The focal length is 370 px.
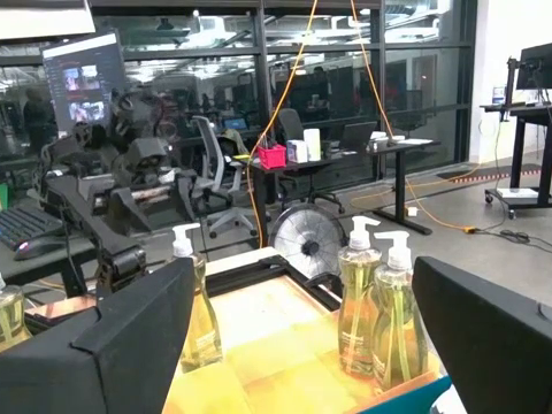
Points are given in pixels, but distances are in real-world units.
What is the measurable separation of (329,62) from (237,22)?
1158 mm

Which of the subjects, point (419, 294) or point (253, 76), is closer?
point (419, 294)

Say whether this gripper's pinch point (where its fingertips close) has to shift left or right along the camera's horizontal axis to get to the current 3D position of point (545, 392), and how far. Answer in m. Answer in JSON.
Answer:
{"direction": "right", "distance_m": 0.036}

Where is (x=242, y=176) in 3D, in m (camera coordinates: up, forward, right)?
(0.290, 3.539, -0.322)

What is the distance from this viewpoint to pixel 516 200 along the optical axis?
11.730 ft

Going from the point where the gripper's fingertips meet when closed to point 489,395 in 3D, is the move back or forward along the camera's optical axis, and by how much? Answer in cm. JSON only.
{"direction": "back", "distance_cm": 3.3}

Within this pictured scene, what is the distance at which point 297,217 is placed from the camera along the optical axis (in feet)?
8.055

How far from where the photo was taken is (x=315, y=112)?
4.357 metres

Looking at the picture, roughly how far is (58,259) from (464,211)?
3.878 m

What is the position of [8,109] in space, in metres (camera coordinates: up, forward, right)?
(0.883, 3.325, -2.429)

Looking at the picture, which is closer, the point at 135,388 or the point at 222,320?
the point at 135,388

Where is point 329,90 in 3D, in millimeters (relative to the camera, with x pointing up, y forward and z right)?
(1374, 4382, 628)

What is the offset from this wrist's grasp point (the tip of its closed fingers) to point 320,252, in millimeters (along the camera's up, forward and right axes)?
(-290, 2432, 292)

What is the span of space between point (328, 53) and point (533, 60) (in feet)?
6.612

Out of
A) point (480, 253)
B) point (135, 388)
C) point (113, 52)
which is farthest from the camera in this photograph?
point (480, 253)

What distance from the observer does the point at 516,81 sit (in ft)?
11.476

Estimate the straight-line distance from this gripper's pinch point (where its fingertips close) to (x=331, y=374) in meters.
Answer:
0.536

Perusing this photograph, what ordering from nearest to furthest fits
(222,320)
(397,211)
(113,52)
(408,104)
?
(222,320), (113,52), (397,211), (408,104)

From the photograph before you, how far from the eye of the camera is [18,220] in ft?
3.995

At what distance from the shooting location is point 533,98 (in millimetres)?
3493

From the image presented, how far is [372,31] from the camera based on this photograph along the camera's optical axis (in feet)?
14.670

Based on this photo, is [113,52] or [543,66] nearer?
[113,52]

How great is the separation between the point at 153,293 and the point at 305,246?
2.430m

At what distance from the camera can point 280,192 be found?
12.183ft

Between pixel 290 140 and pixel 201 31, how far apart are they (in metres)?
1.768

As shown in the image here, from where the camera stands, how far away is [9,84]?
3.293 metres

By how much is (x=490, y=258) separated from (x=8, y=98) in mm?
4317
